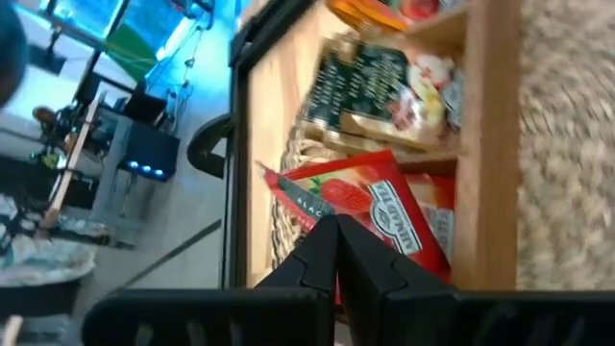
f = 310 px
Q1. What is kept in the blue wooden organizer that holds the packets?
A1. The wooden organizer is light brown rather than blue, and it holds colorful packets.

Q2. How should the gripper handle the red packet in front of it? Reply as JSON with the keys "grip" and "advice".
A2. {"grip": "gentle pinch", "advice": "Hold it by an edge and lift slowly so the thin packet doesn't crumple or tear."}

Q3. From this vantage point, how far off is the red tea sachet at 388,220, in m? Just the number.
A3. 0.13

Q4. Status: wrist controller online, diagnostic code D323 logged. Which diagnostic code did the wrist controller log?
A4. The wrist controller logged diagnostic code D323.

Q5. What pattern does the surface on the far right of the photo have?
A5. Mottled beige and brown speckles

